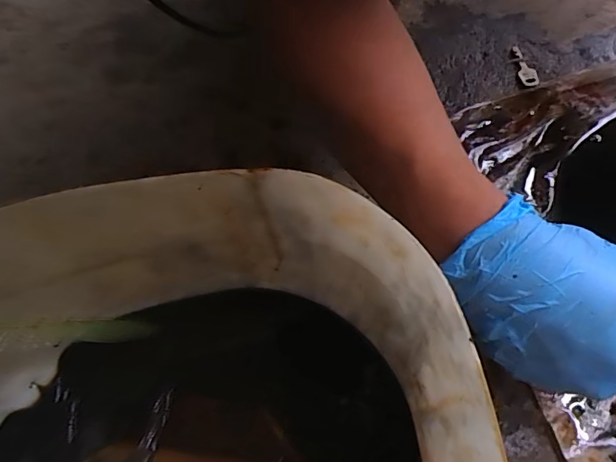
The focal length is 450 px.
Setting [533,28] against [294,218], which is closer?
[294,218]

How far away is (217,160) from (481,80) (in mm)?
245

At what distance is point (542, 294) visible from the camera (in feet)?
0.661

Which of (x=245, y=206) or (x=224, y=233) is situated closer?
(x=245, y=206)

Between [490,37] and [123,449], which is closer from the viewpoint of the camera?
[123,449]

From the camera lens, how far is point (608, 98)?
36.8cm

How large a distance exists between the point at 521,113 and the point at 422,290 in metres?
0.266

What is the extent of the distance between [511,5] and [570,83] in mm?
101

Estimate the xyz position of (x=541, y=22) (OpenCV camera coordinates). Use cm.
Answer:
(21.7, -19.2, 40.7)

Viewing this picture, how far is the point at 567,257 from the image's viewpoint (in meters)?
0.199

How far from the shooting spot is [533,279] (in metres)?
0.201

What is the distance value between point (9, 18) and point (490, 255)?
46.0 cm

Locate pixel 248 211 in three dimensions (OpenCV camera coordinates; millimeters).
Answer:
(-29, -9, 224)

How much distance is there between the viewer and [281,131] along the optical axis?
1.254ft

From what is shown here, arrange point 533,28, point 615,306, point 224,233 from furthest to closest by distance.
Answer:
1. point 533,28
2. point 224,233
3. point 615,306

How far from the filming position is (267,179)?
0.629 feet

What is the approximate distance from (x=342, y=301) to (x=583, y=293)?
13.8 cm

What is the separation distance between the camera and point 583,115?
369 mm

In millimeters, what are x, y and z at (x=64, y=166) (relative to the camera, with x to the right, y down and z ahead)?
(-221, -58, 426)

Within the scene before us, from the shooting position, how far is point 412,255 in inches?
6.95

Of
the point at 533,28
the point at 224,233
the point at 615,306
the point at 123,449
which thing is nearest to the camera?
the point at 615,306

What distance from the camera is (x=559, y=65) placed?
0.392 m
